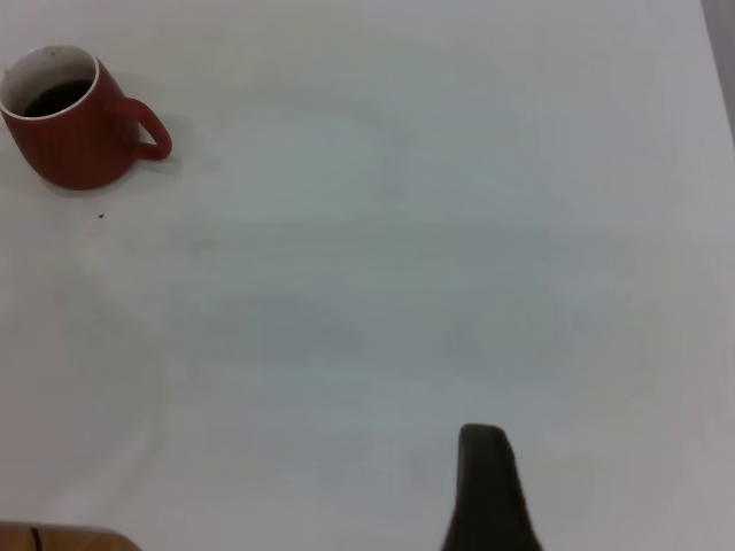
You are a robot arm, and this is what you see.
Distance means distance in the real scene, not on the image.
The spot at pixel (185, 101) and the spot at pixel (680, 328) sit about 17.9 inches from each other.
Measured point to point, the spot at pixel (87, 62) and the spot at pixel (17, 528) are 13.4 inches apart.
The spot at pixel (561, 454) lies at roughly 18.6 inches from the camera.
Relative to the camera, the spot at pixel (185, 101) is deeper than the spot at pixel (372, 319) by 4.3 inches.
distance from the spot at pixel (417, 305) to the spot at pixel (561, 454) is roughly 5.7 inches
Between the spot at pixel (87, 62) and the spot at pixel (17, 528), the one that comes first in depth is the spot at pixel (17, 528).
